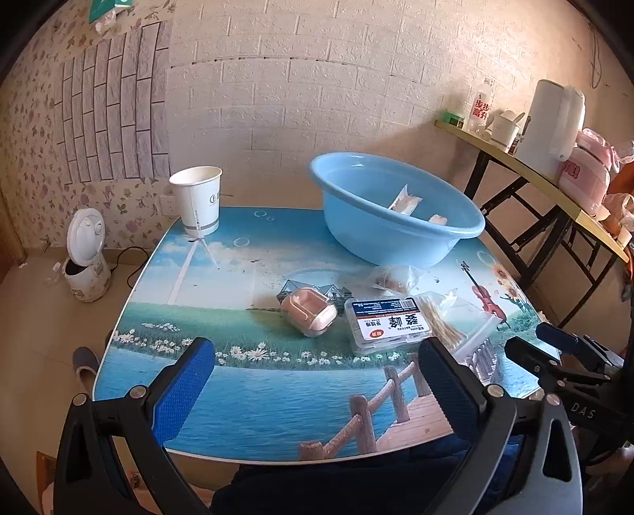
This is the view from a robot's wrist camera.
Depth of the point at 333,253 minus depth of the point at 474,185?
-36.1 cm
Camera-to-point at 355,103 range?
61.1 cm
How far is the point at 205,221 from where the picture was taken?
30.4 cm
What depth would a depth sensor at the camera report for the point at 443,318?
21.9 cm
